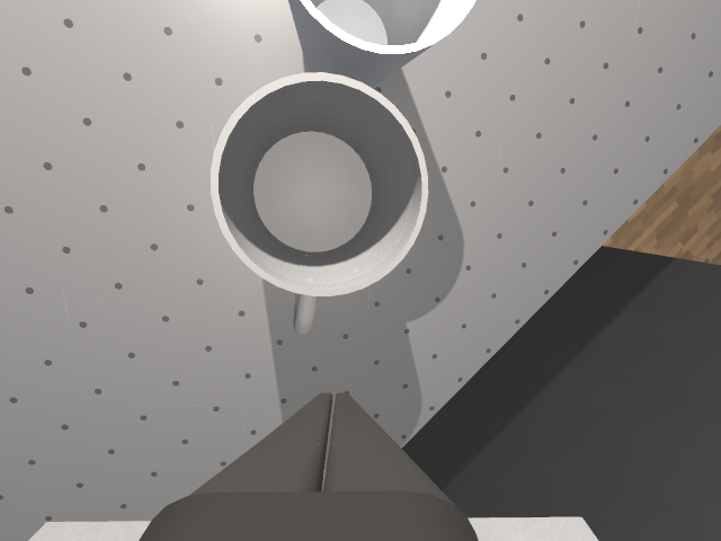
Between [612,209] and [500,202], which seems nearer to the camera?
[500,202]

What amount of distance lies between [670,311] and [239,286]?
2.089 ft

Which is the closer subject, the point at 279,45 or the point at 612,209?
the point at 279,45

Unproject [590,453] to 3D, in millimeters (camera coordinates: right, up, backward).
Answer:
(326, -259, -448)

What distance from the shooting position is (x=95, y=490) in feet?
0.84

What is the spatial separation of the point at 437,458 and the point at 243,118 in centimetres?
68.6

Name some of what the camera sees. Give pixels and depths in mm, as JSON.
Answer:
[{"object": "cup", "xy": [374, 28], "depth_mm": 214}, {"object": "mug", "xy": [319, 187], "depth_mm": 231}]

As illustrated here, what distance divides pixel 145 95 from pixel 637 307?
2.357 ft

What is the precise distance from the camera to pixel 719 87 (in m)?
0.28

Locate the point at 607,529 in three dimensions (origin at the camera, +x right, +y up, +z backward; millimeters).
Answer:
(301, -315, -385)

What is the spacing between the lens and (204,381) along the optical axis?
0.25 m

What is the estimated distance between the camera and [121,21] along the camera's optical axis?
0.19 meters

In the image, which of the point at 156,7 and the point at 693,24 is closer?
the point at 156,7

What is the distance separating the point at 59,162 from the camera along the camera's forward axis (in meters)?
0.20

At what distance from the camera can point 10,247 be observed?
20.7 centimetres

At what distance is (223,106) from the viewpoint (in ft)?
0.69

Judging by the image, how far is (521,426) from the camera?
54.6 cm

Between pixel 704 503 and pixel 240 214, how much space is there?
0.55 metres
